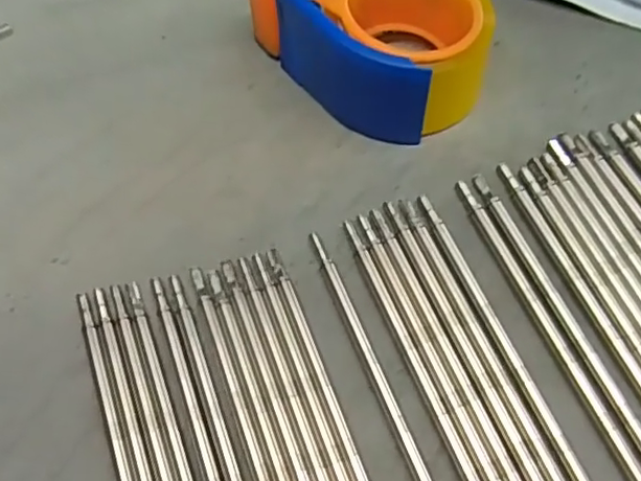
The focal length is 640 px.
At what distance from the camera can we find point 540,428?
0.27m

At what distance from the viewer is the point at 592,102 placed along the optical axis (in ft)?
1.23

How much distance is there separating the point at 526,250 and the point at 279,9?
19.3cm

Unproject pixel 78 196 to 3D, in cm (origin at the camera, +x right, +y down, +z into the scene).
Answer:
(-13.3, -2.4, 36.8)

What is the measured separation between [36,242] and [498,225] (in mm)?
246

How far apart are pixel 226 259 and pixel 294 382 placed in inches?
3.03

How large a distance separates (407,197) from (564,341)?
0.11 meters

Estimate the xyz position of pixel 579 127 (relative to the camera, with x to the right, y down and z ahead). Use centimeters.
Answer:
(15.1, -6.6, 36.4)

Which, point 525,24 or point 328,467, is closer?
point 328,467

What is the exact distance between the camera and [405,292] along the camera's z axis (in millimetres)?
315

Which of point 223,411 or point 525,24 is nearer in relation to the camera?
point 223,411

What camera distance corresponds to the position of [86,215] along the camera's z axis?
1.185 ft

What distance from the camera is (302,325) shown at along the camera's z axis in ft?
1.02

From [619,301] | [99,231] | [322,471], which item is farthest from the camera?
[99,231]

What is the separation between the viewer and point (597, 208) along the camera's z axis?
1.089ft

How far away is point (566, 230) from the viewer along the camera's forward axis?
32.6 centimetres

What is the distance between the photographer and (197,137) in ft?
1.27

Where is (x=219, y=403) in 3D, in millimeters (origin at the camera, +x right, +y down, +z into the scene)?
(-46, 75, 294)

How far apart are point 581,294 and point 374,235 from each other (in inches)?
4.29

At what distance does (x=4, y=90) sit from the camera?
41.6 cm

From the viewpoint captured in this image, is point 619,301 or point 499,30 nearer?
point 619,301

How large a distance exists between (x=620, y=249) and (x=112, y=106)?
0.999ft

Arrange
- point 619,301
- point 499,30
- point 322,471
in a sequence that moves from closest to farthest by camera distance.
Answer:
point 322,471
point 619,301
point 499,30
